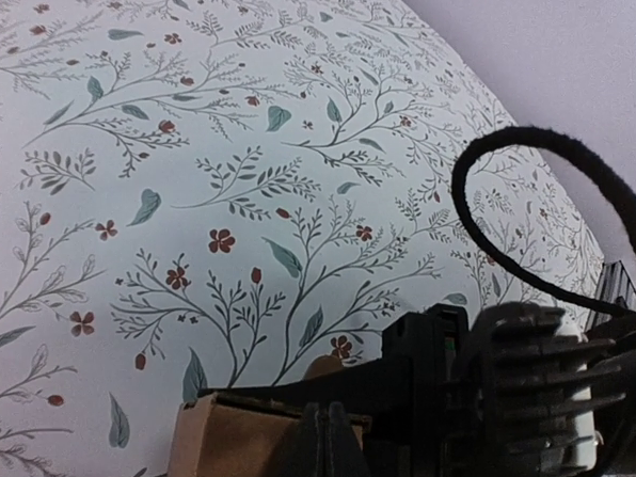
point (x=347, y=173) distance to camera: 28.3 centimeters
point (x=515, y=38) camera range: 51.6 centimeters
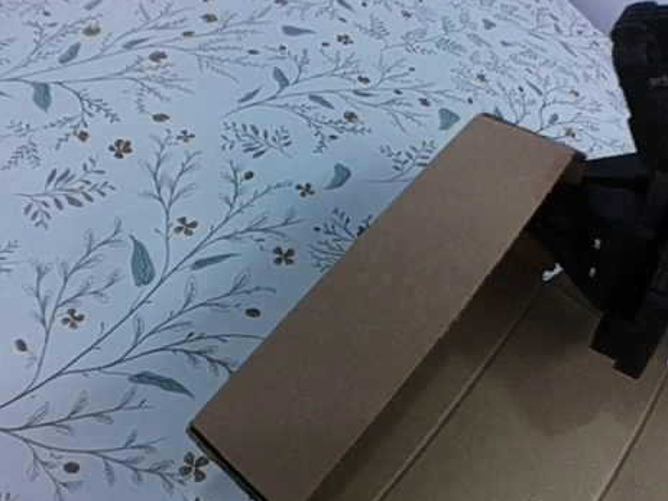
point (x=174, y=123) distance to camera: 33.1 centimeters
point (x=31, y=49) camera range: 34.1 centimeters
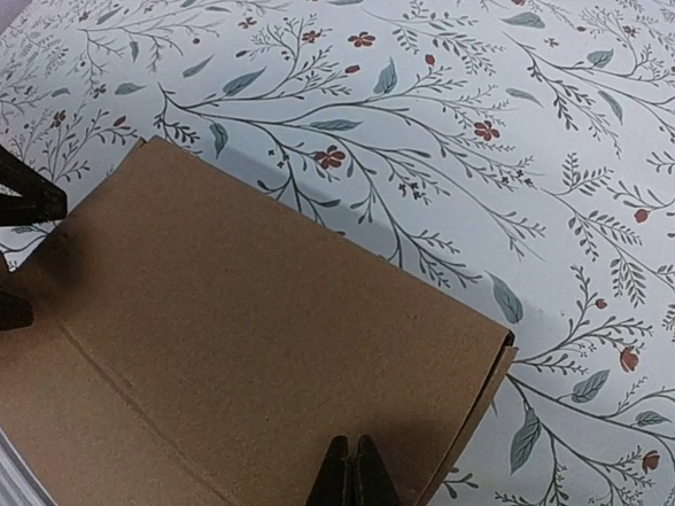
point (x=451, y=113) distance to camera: 20.6 centimeters
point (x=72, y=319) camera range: 12.0 centimeters
